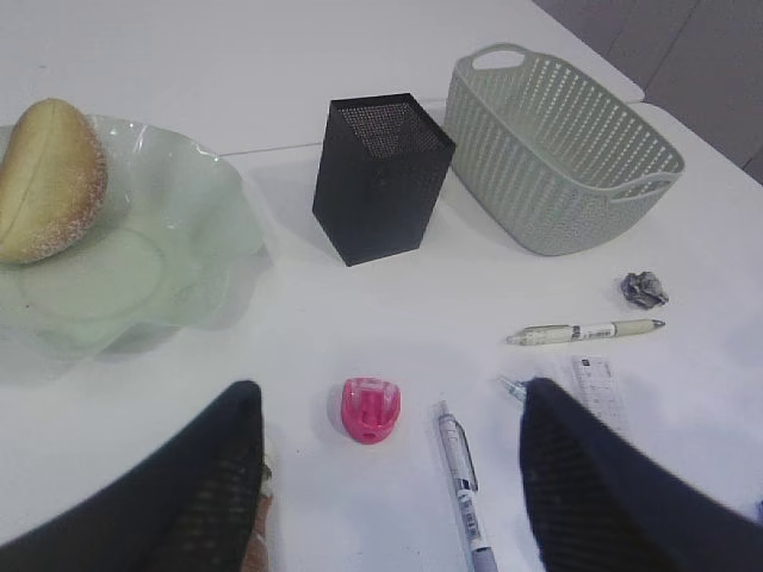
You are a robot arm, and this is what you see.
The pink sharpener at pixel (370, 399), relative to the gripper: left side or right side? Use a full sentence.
With respect to the fingers, the pink sharpener at pixel (370, 399) is located on the left.
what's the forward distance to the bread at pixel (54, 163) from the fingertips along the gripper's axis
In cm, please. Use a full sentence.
Counting only the direction the gripper points, the bread at pixel (54, 163) is ahead of the jaw tips by 27.5 cm.
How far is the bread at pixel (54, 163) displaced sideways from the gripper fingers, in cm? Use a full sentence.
Taken left-right from the claw, the bread at pixel (54, 163) is located 21.4 cm left.
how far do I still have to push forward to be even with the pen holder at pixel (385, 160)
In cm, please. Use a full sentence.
Measured along the approach axis, the fingertips are short of the pen holder at pixel (385, 160) by 29.8 cm.
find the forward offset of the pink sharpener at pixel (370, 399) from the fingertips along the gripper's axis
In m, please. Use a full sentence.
Counting only the direction the gripper points, the pink sharpener at pixel (370, 399) is ahead of the jaw tips by 0.215 m.
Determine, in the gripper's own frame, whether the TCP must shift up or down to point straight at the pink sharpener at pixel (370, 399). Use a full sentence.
In the end effector's frame, the vertical direction toward the pink sharpener at pixel (370, 399) is down.
